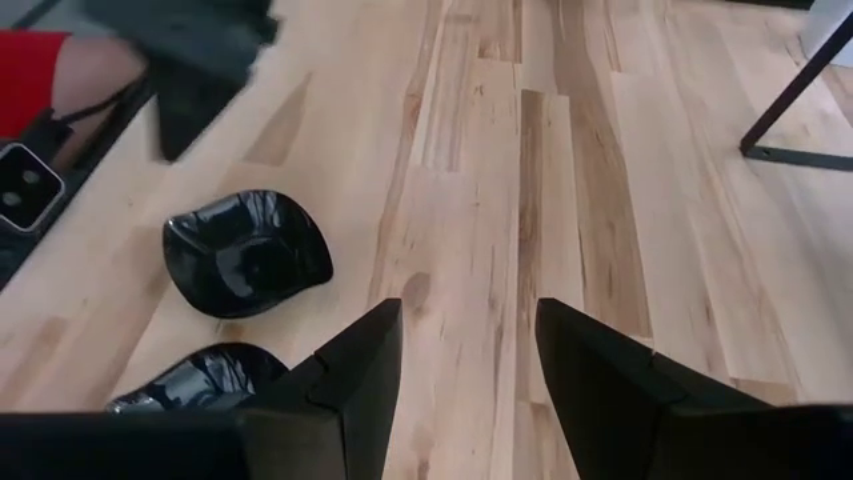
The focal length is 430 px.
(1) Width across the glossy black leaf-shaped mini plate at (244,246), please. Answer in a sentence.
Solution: The width across the glossy black leaf-shaped mini plate at (244,246) works out to 8.7 centimetres.
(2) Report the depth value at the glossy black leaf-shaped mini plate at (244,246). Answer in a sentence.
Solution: The distance between the lens and the glossy black leaf-shaped mini plate at (244,246) is 28.1 centimetres.
